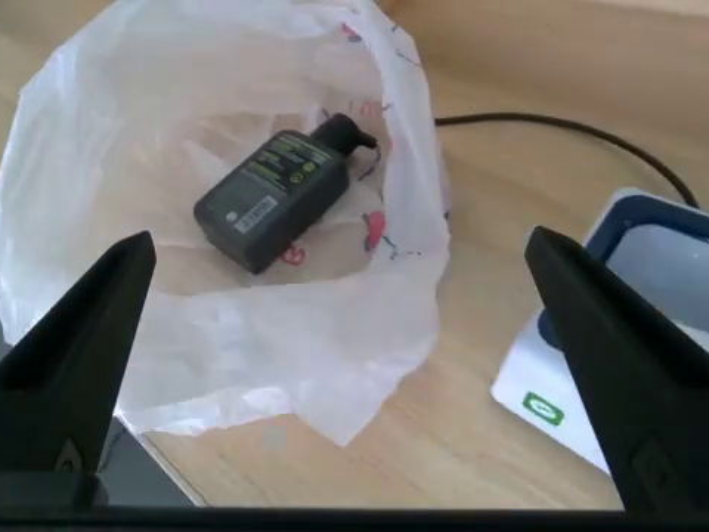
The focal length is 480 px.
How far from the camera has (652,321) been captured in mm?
92

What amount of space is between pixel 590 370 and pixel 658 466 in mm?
22

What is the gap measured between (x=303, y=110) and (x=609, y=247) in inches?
9.45

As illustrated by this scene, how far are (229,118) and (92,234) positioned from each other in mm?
140

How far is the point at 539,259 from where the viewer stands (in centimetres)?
12.0

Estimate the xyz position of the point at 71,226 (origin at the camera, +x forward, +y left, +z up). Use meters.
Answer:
(0.269, 0.166, 0.023)

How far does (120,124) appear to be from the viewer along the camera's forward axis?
313 mm

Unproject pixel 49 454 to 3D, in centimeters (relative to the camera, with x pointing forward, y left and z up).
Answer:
(6.9, 4.6, -2.9)

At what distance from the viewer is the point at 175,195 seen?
0.326 metres

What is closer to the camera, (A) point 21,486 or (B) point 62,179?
(A) point 21,486

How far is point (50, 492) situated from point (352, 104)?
32.7 cm

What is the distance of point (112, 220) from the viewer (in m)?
0.297

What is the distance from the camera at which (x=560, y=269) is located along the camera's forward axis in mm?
110

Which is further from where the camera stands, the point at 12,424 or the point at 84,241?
the point at 84,241

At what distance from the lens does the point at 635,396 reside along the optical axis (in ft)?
0.280

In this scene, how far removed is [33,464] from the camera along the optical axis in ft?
0.212

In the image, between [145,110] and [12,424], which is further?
[145,110]

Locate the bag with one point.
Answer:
(185,333)
